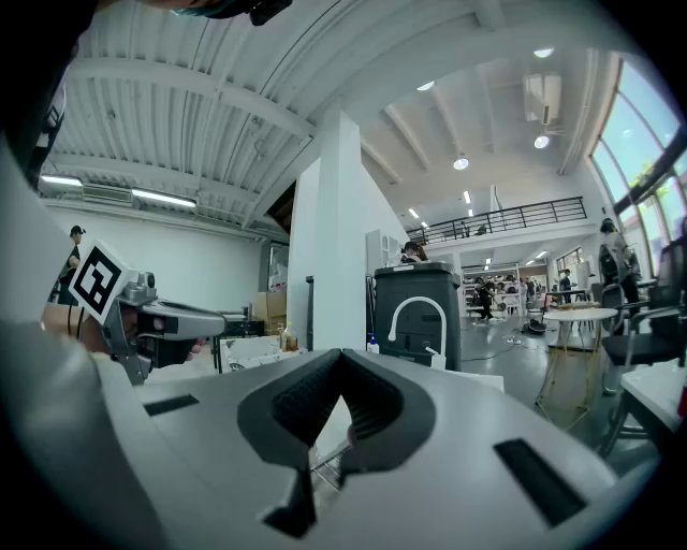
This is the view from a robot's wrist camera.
How far from the camera would you say pixel [242, 229] is?
A: 5.51 m
B: 14.06 m
C: 8.80 m
D: 3.45 m
Answer: D: 3.45 m
How far from the camera would you say pixel [426, 240] is?
A: 10.84 m
B: 21.30 m
C: 5.52 m
Answer: C: 5.52 m
How far from the camera would you say pixel [415, 141] is?
A: 3.92 m
B: 8.18 m
Answer: A: 3.92 m
How far from the camera would you say pixel [214, 315] is?
A: 0.04 m
B: 0.10 m
C: 0.17 m
D: 0.06 m
Answer: C: 0.17 m
How far from the camera would you say pixel [484, 205] is?
A: 4.20 m
B: 2.65 m
C: 6.64 m
D: 10.50 m
Answer: A: 4.20 m
How far from the camera would you say pixel [233, 257] is?
A: 1.91 m
B: 3.47 m
C: 6.29 m
Answer: B: 3.47 m
